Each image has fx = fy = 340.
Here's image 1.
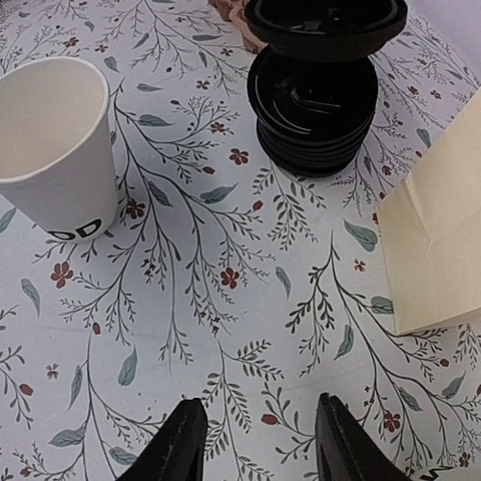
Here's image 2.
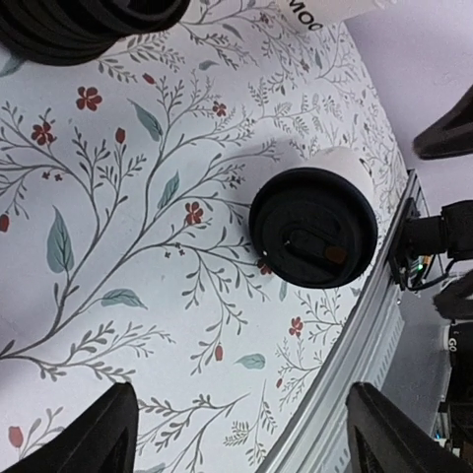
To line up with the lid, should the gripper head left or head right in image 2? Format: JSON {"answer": "right"}
